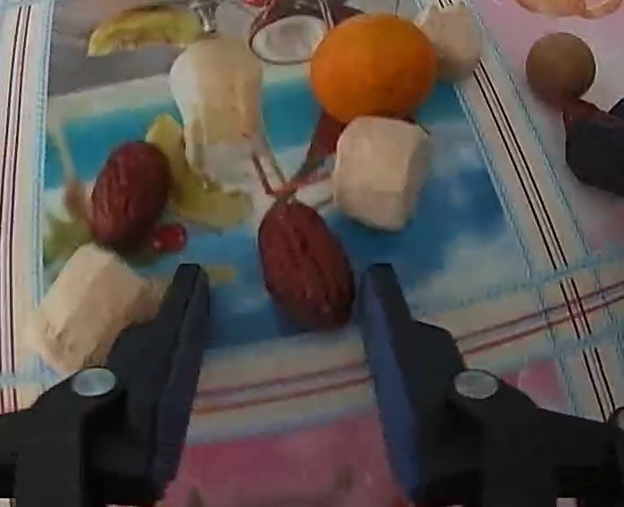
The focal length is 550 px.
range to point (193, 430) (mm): 121
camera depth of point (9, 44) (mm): 157
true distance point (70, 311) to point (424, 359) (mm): 70
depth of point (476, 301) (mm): 135
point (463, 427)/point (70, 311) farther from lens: point (70, 311)
